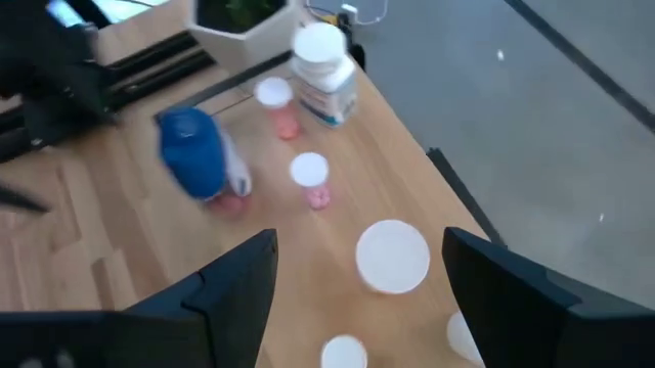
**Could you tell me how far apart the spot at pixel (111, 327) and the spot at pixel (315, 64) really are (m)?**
0.24 meters

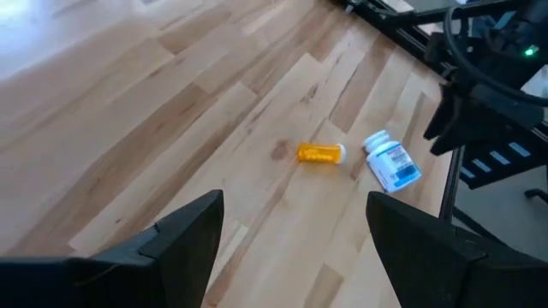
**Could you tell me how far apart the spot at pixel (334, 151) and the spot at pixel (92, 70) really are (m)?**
0.32 meters

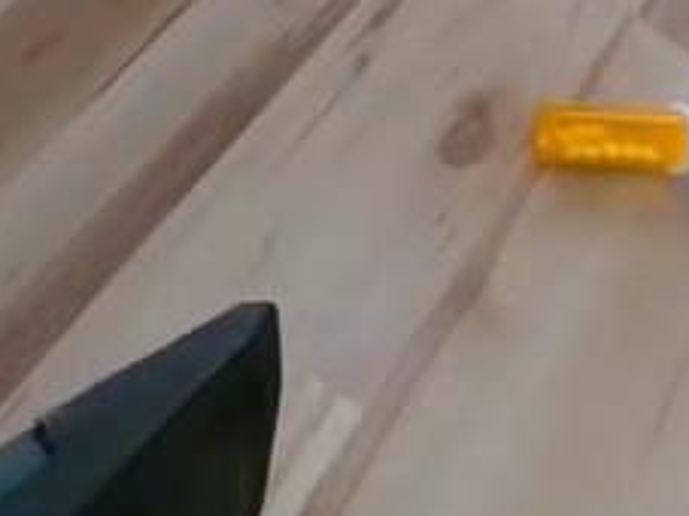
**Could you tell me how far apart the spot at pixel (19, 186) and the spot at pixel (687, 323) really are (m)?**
0.24 meters

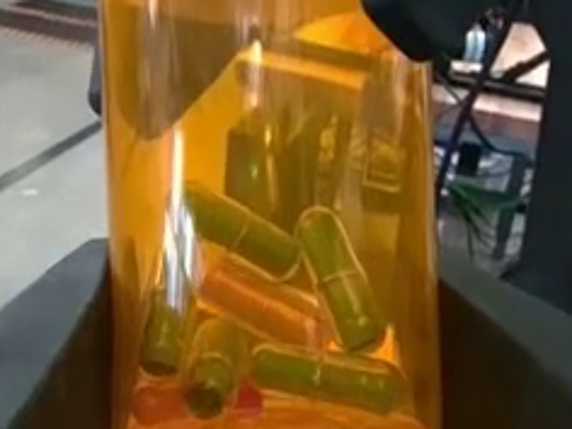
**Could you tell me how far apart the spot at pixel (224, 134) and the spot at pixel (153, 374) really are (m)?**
0.03 meters

